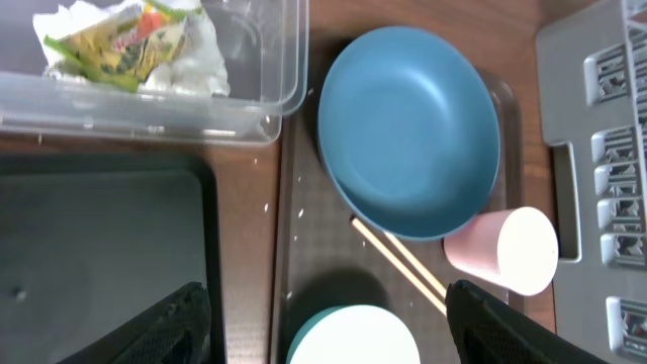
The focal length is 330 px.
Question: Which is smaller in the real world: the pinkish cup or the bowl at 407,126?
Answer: The pinkish cup

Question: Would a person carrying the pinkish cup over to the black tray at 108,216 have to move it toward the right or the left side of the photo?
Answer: Left

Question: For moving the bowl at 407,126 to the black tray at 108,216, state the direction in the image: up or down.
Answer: Down

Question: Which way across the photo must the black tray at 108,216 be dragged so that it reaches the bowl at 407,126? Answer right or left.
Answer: Right

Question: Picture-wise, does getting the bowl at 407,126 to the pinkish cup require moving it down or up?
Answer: Down

